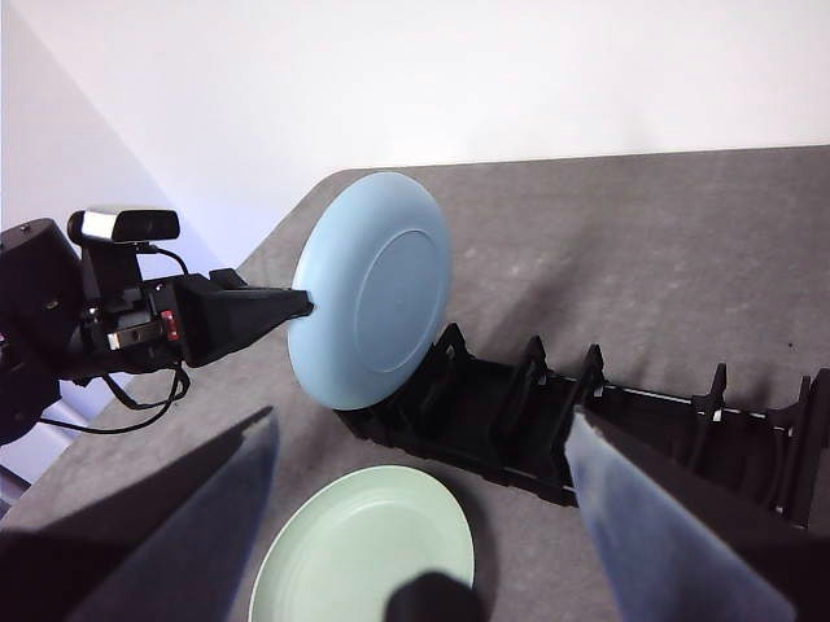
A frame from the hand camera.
Relative to the rack near (519,415), which way is the green plate near (365,551) in the photo: right or left?
=> left
Does the distance from the fingertips to the blue plate near (378,287), in a straight line, come to at most 20 inches?
=> yes
Based on this camera view, which vertical direction (up or down) moves the gripper away from the green plate near (365,551)?
=> up
